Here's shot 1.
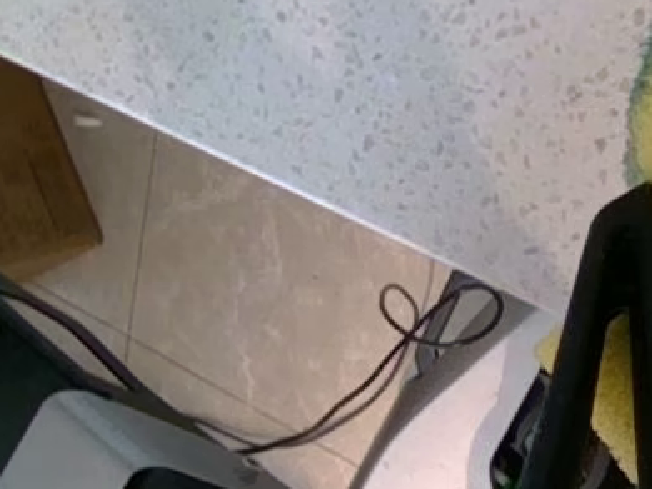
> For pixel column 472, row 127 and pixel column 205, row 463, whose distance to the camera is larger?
pixel column 205, row 463
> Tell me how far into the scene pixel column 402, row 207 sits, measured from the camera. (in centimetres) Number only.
33.8
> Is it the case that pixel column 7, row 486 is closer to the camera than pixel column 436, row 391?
Yes
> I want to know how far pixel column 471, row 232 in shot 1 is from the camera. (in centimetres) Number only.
32.5
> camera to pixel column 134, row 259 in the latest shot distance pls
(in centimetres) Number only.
174.1
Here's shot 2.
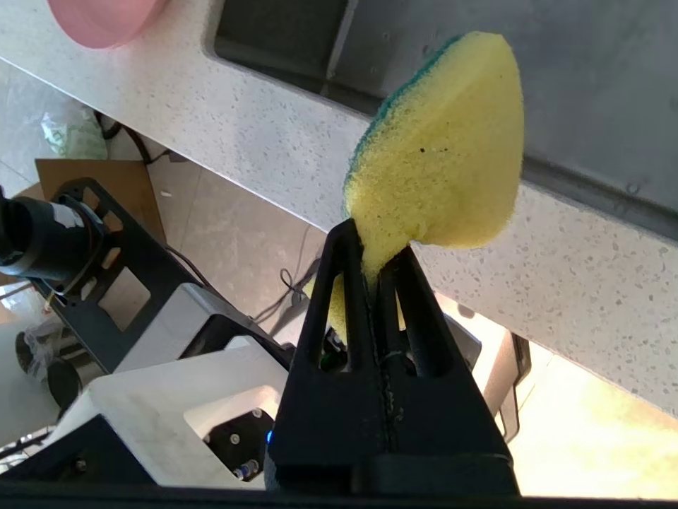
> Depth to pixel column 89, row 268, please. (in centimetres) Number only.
52.0
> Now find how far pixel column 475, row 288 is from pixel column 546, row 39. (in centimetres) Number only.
30.6
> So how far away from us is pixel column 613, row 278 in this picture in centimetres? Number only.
30.0
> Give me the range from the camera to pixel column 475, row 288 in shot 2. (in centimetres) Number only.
34.2
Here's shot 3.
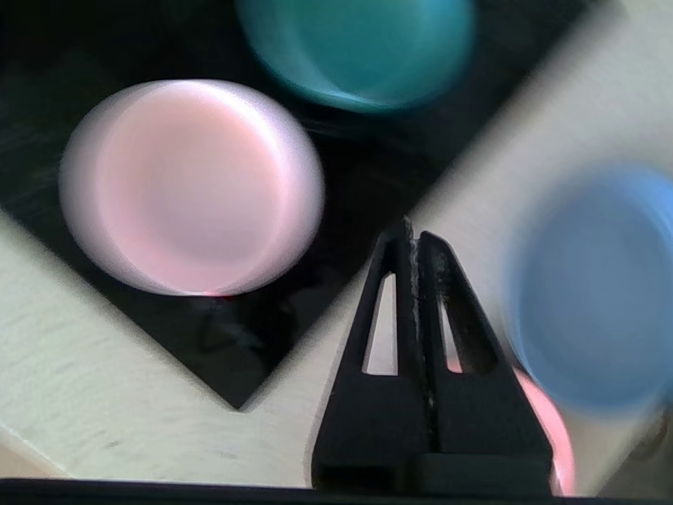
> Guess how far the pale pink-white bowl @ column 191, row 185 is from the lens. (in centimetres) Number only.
31.1
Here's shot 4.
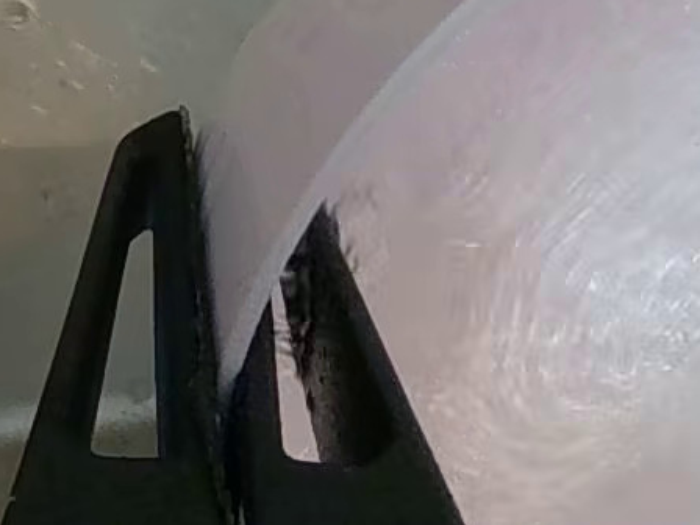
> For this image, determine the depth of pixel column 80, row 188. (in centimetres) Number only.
35.6
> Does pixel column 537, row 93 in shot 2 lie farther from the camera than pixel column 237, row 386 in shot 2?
Yes
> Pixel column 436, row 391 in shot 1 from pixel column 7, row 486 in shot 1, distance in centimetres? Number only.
71.2
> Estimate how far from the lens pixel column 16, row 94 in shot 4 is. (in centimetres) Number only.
32.5
